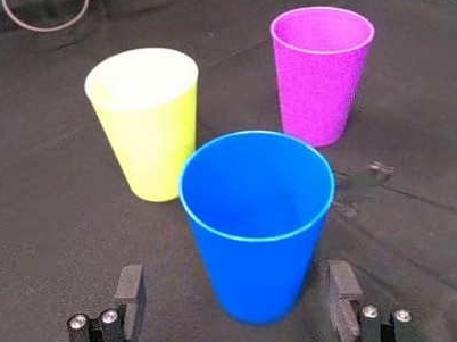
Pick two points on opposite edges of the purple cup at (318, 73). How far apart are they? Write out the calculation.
Actual size ~ 5.4 cm
Edge pixels: (275, 60), (356, 86)
Size in the image = sqrt((356 - 275)**2 + (86 - 60)**2) = 85 px
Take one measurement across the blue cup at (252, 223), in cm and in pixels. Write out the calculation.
Actual size ~ 6.1 cm
Edge pixels: (181, 198), (315, 246)
Size in the image = sqrt((315 - 181)**2 + (246 - 198)**2) = 142 px
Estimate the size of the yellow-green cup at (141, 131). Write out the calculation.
Actual size ~ 9.4 cm
Edge pixels: (141, 49), (141, 198)
Size in the image = 198 - 49 = 149 px
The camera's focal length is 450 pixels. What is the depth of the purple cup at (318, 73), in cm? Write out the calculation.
Depth = focal length * actual size / size in the image = 450 * 5.4 / 85 = 28.6 cm
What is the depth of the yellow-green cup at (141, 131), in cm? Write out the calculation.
Depth = focal length * actual size / size in the image = 450 * 9.4 / 149 = 28.4 cm
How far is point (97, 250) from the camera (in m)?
0.26
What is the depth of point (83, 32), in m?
0.49
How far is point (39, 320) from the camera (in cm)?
23.1
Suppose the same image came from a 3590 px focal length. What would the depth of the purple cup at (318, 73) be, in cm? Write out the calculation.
Depth = focal length * actual size / size in the image = 3590 * 5.4 / 85 = 228.1 cm
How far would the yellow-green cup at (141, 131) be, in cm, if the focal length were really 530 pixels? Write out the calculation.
Depth = focal length * actual size / size in the image = 530 * 9.4 / 149 = 33.4 cm
